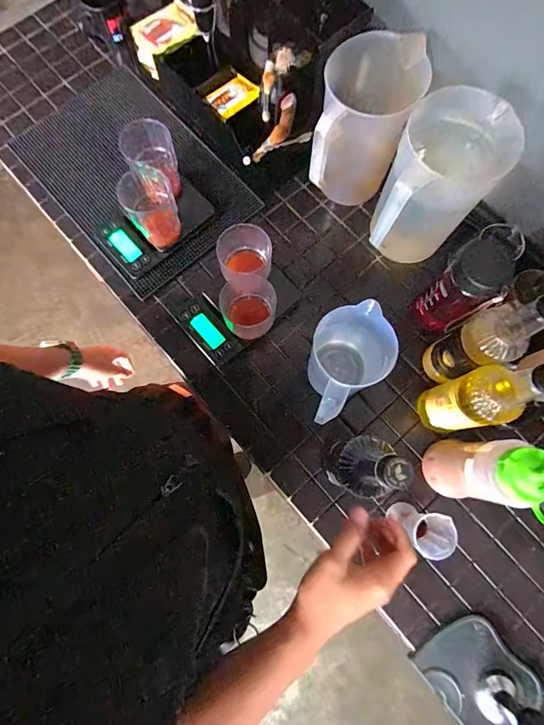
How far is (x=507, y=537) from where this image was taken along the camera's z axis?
1.967ft

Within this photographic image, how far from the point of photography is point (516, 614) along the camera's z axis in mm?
576

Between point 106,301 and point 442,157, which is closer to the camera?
point 442,157

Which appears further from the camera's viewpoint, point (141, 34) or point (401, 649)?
point (401, 649)

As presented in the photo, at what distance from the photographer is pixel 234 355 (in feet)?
2.160

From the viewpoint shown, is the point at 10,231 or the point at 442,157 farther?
the point at 10,231

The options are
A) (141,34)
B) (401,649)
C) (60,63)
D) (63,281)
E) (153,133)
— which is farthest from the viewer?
(63,281)

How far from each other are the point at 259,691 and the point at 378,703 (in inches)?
52.48

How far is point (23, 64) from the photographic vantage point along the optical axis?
0.837m

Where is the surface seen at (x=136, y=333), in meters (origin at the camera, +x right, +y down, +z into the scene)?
(-0.551, -0.116, 1.564)

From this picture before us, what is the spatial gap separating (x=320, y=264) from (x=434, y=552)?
1.622 feet

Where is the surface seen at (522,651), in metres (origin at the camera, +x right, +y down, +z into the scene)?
(0.372, 0.429, 0.570)

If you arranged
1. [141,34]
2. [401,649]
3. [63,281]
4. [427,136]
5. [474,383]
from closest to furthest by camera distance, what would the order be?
1. [474,383]
2. [427,136]
3. [141,34]
4. [401,649]
5. [63,281]

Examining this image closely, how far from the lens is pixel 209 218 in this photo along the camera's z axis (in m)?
0.693

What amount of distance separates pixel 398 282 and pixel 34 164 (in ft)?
2.496

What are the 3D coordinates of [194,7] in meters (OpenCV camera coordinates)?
(-0.121, -0.559, 0.604)

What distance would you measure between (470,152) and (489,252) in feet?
0.574

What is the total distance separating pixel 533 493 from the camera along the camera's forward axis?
415 millimetres

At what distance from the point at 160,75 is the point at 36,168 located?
31.5 centimetres

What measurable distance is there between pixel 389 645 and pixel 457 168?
149.5cm

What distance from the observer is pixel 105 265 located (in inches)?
27.60

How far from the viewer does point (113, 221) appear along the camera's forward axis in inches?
27.64

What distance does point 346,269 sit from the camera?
2.336ft
